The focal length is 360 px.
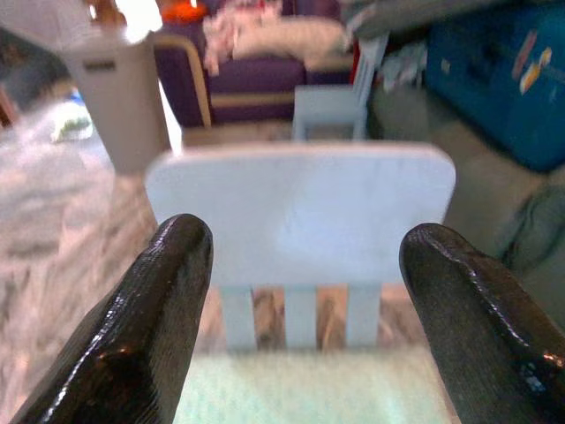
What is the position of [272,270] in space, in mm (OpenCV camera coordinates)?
(-20, 80, 482)

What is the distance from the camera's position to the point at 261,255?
1.548ft

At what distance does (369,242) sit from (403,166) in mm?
107

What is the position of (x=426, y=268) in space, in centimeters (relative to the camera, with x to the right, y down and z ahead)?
(3.5, 1.5, 9.0)

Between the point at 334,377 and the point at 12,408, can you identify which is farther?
the point at 12,408

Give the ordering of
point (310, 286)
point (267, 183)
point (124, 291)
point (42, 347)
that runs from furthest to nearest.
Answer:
1. point (42, 347)
2. point (310, 286)
3. point (267, 183)
4. point (124, 291)

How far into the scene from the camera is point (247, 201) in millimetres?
438

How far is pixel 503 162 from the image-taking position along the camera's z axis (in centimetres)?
74.3

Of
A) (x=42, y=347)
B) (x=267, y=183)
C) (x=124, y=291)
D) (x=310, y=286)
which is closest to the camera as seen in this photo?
(x=124, y=291)

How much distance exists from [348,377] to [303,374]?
60 mm

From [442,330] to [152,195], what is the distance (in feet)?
1.327

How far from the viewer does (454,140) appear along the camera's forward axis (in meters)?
0.870

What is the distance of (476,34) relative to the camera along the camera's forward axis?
2.694 ft

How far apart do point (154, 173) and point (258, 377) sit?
0.299m

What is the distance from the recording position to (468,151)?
825mm

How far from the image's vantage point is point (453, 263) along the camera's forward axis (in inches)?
3.09

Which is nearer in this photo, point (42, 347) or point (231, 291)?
point (231, 291)

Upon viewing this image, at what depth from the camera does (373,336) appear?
1.757ft

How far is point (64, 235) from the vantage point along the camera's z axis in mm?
1275

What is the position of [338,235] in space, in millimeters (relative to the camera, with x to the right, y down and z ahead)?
(66, 31, 459)

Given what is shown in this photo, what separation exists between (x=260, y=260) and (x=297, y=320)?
0.378 ft

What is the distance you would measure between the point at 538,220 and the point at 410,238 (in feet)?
2.149

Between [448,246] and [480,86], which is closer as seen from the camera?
[448,246]
